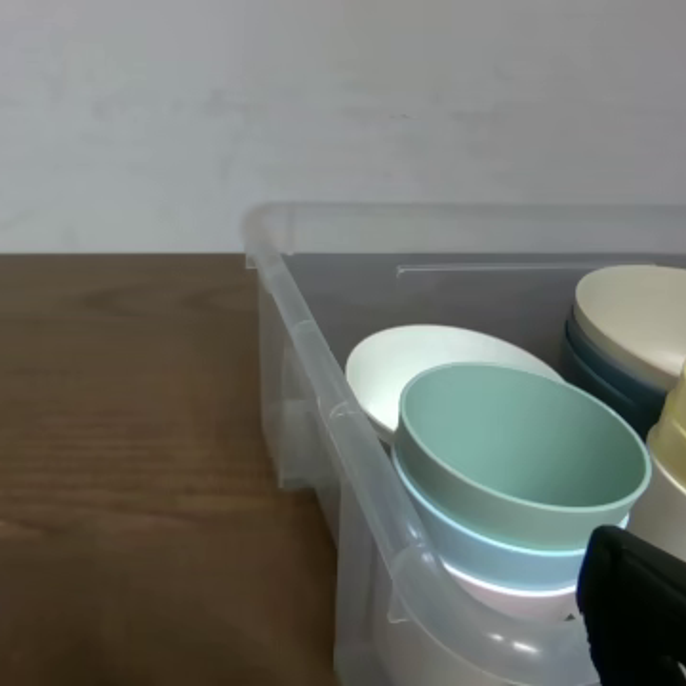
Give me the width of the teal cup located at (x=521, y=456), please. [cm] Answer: 7.1
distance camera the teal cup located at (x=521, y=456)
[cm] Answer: 22.9
